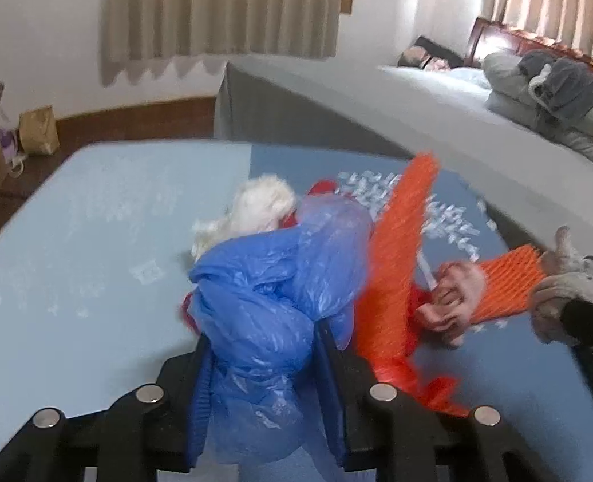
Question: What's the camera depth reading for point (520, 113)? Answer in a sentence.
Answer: I'd estimate 1.35 meters.

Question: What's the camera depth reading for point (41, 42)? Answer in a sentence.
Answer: I'd estimate 1.30 meters.

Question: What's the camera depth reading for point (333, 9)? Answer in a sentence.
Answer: I'd estimate 2.01 meters.

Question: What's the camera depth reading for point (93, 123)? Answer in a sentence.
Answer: I'd estimate 1.73 meters.

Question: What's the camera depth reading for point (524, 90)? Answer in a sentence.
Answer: I'd estimate 1.27 meters.

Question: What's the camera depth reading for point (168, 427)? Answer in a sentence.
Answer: I'd estimate 0.06 meters.

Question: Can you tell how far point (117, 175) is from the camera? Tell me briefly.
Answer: About 0.40 meters.

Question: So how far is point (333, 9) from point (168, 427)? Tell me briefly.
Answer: Straight line: 2.55 meters.

